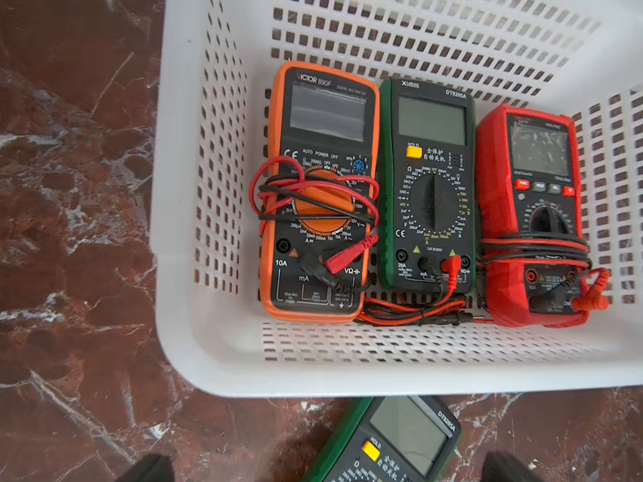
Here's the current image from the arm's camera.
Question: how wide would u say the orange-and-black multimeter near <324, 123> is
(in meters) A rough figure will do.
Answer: 0.08m

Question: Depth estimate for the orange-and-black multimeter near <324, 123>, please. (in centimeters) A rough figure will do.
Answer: 23cm

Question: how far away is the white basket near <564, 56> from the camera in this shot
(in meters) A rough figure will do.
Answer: 0.27m

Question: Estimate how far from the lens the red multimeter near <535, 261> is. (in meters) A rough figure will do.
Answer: 0.24m

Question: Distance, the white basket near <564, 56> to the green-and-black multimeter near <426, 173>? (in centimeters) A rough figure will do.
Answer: 15cm

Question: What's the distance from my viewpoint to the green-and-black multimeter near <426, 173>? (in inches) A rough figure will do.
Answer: 10in

